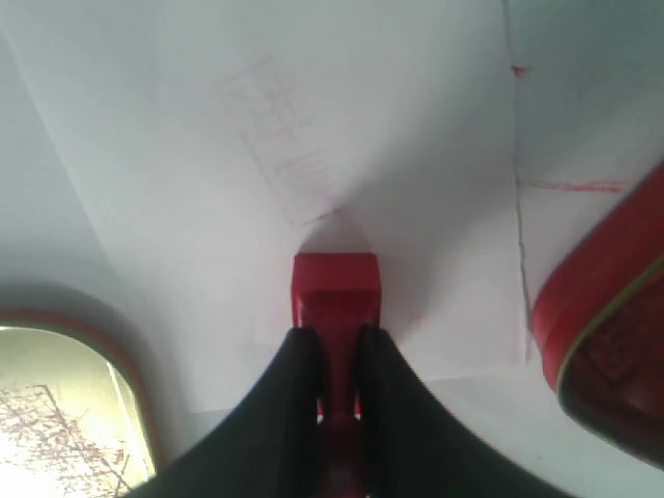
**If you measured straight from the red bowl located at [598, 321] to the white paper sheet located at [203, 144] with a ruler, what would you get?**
around 0.096 meters

